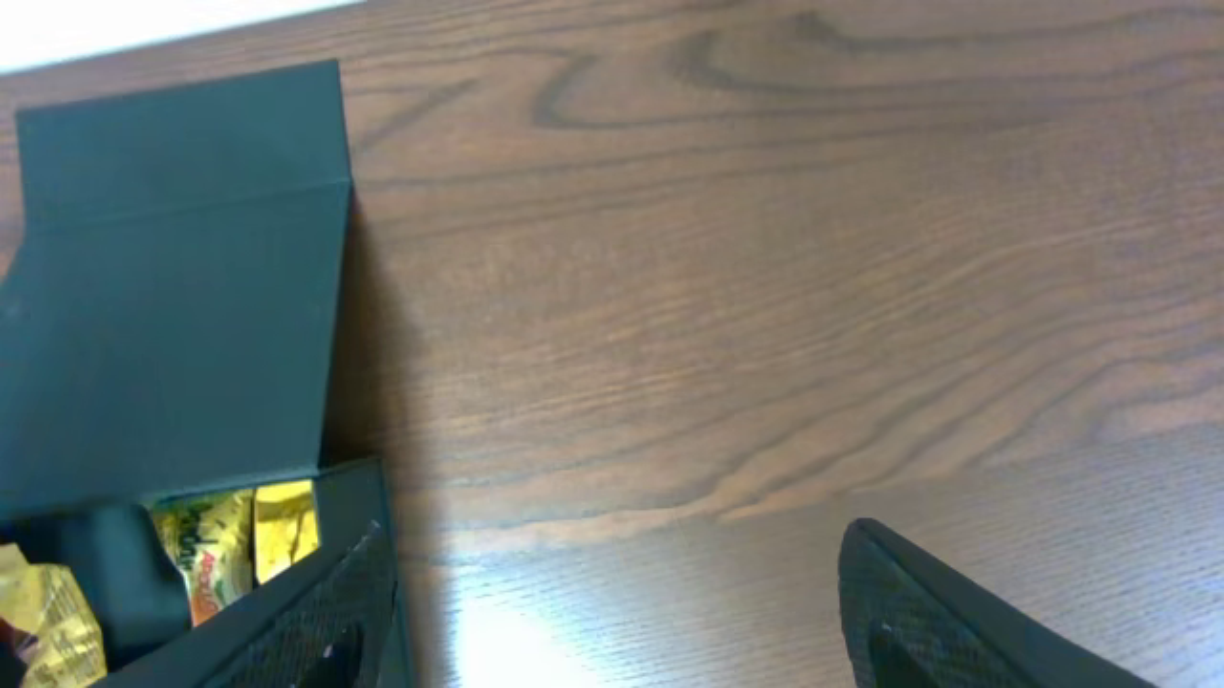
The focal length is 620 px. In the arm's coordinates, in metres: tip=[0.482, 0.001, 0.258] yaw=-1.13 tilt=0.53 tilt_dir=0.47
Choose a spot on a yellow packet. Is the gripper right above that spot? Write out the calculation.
Yellow packet: pixel (48, 623)
Going straight down, the gripper lands at: (615, 448)
Gap right in the image ≈ -0.244 m
Gap up in the image ≈ -0.071 m
Image right, in the arm's axes = (cos(yaw), sin(yaw)) = (cos(-1.13), sin(-1.13)) = (0.427, -0.904)
Image up, in the arm's axes = (-sin(yaw), cos(yaw)) = (0.904, 0.427)
Move = gap right · image right + gap up · image up = -0.244 · (0.427, -0.904) + (-0.071) · (0.904, 0.427) = (-0.168, 0.190) m
Target = tip + move = (0.482, 0.001) + (-0.168, 0.190) = (0.314, 0.191) m
Length of the move = √((-0.168)² + 0.190²) = 0.254 m
Lined up (within 0.02 m)? 0.254 ≥ 0.02, so no
